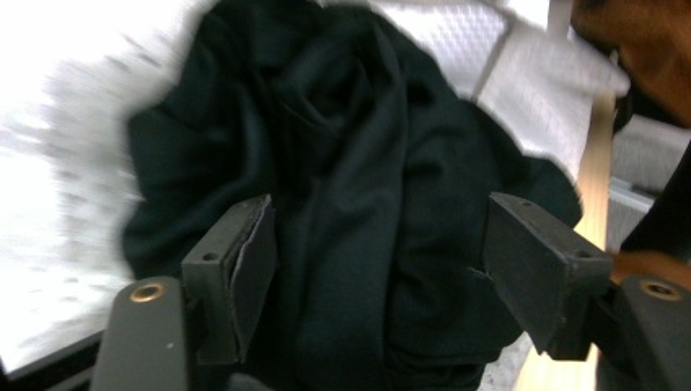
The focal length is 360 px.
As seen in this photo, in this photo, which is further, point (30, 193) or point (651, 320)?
point (30, 193)

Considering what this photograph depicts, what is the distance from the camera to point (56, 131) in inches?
7.79

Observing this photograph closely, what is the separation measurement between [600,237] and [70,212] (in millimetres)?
297

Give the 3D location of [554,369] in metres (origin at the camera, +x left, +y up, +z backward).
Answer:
(-0.101, -0.084, -0.169)

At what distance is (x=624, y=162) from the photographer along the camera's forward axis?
1.142 meters

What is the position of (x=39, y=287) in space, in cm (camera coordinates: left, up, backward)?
(13.0, -3.9, -15.0)

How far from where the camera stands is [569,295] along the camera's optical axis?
0.065 meters

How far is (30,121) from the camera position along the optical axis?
20.0cm

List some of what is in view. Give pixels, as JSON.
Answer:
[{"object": "black cloth", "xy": [351, 163]}]

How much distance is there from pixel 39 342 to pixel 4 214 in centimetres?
7.1

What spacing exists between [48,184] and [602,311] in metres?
0.230

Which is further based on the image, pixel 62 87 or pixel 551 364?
pixel 62 87

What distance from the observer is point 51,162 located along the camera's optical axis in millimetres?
186

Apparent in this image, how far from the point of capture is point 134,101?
216 millimetres

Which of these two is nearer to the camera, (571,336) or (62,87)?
(571,336)

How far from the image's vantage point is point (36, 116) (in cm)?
20.3

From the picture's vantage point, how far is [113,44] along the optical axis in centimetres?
24.5

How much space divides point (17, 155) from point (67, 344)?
0.371 feet
